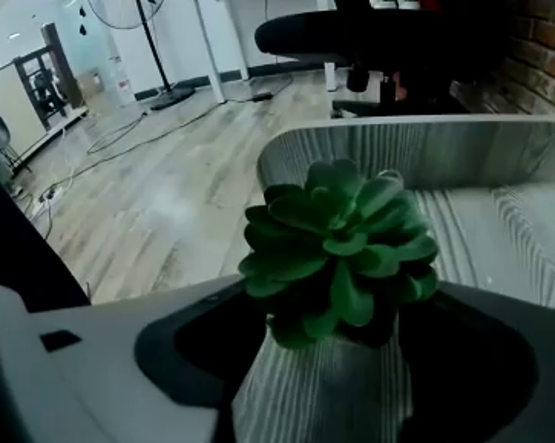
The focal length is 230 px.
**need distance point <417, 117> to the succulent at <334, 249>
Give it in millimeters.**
122

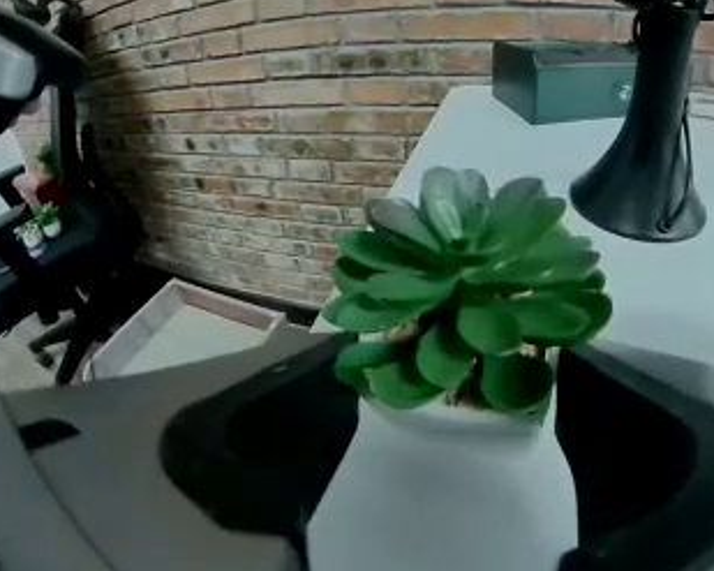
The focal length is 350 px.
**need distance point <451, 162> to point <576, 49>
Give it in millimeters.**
235

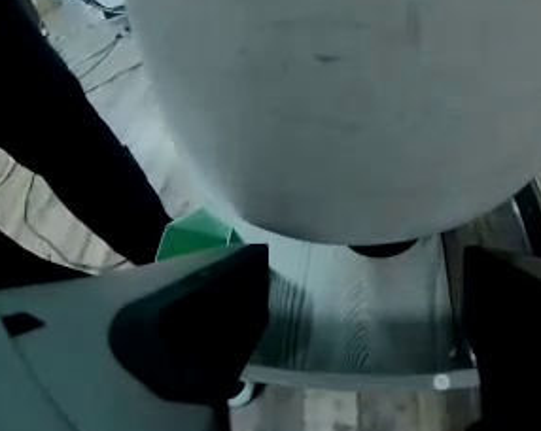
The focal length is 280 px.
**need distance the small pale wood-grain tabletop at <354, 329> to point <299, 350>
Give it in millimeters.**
52

